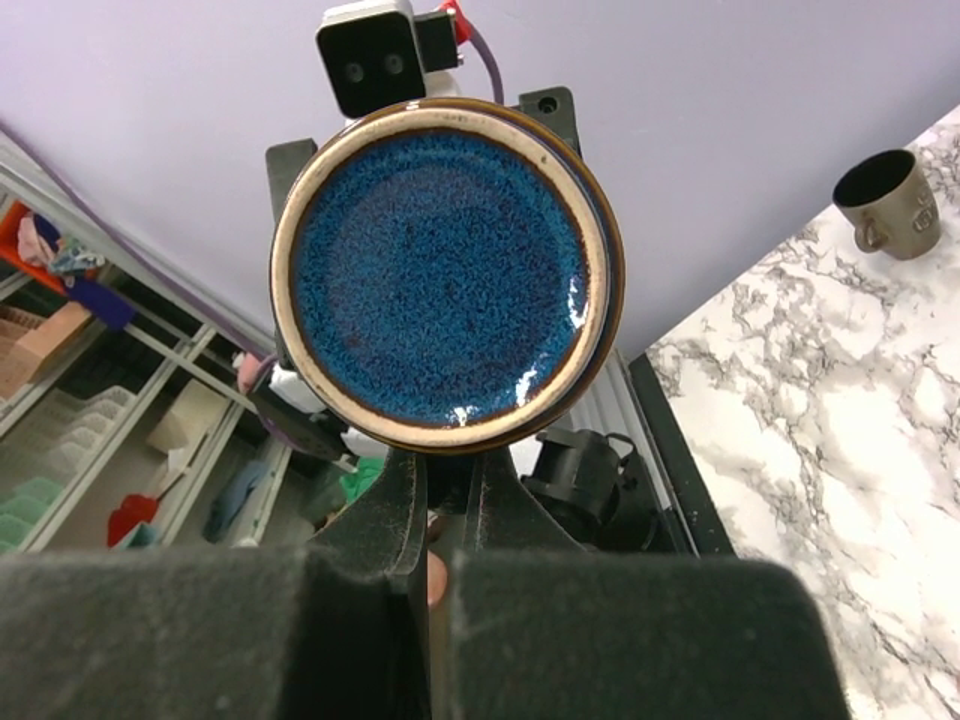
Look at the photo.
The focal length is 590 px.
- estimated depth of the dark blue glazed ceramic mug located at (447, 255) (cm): 9.5
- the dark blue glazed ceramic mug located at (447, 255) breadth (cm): 5.6
